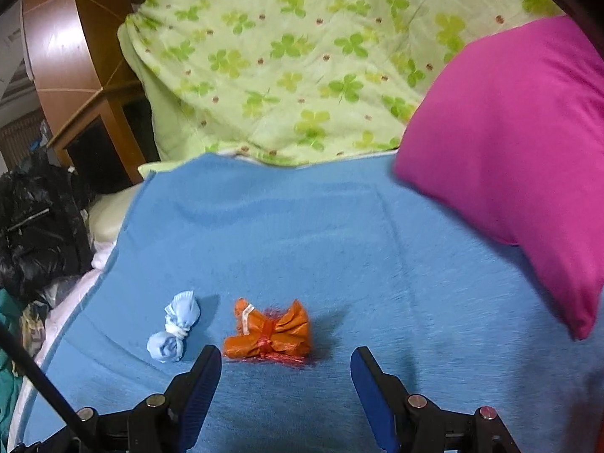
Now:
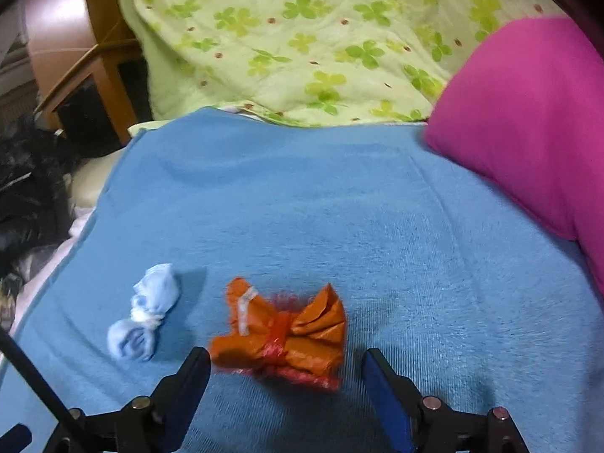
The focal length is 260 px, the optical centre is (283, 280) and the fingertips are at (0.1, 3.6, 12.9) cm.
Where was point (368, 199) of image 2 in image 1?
[337, 234]
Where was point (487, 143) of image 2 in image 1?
[441, 172]
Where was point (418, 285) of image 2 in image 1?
[367, 297]
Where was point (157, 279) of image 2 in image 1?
[184, 303]
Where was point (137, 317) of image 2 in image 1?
[170, 329]
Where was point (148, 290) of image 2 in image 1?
[177, 311]
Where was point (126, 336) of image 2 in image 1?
[164, 342]
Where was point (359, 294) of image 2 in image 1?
[324, 306]
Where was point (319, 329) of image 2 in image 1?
[292, 327]
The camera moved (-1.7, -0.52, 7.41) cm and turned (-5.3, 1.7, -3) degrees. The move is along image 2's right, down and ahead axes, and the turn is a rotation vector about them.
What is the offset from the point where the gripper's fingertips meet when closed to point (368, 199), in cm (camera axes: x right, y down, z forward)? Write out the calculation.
Same point in image 1: (337, 234)
Lens distortion: too large to triangulate
Estimated depth ≈ 21.0 cm
Right of the camera ≈ 7.4 cm
Down from the camera ≈ -7.1 cm
From the fingertips = (right, down, depth) - fingertips = (7.4, -7.1, 21.0) - (0.1, 3.6, 12.9) = (7.3, -10.7, 8.1) cm
Is that point where the fingertips would close? no
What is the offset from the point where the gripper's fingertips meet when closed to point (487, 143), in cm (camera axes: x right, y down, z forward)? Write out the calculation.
Same point in image 1: (441, 172)
Lens distortion: too large to triangulate
Estimated depth ≈ 17.0 cm
Right of the camera ≈ 20.3 cm
Down from the camera ≈ -13.6 cm
From the fingertips = (right, down, depth) - fingertips = (20.3, -13.6, 17.0) - (0.1, 3.6, 12.9) = (20.2, -17.2, 4.1) cm
Is that point where the fingertips would close? no
